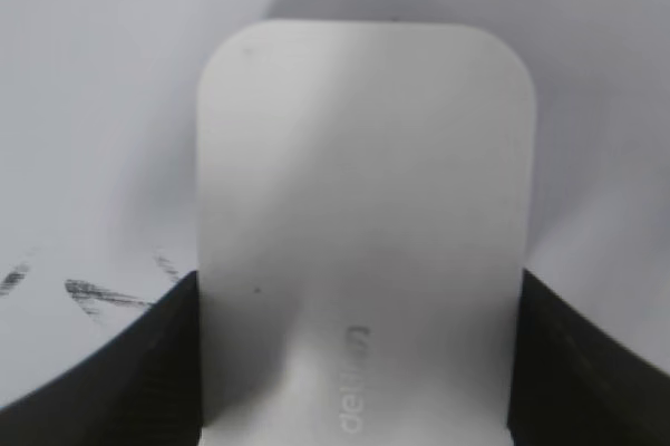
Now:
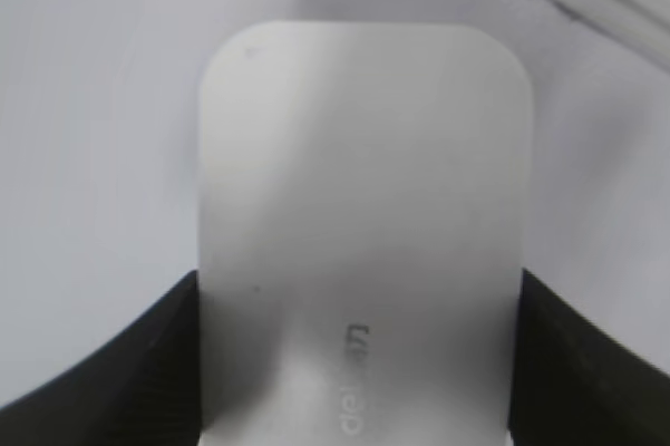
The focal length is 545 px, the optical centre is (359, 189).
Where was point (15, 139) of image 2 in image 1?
out of view
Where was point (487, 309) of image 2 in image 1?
moved
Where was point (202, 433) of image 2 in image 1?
moved
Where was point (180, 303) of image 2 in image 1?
on the gripper
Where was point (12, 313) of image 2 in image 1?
out of view
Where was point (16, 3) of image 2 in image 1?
out of view
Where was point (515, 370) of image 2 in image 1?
on the gripper
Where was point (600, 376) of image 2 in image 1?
on the gripper
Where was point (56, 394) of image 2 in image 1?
on the gripper
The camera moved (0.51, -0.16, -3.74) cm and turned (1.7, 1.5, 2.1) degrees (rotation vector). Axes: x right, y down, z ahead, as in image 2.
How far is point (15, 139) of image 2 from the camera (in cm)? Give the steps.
Match in image 1: out of view, so can't triangulate
Depth by eye ≈ 17.8 cm
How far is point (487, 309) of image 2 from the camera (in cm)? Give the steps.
Match in image 1: it moved, so can't triangulate
Depth by eye ≈ 10.1 cm
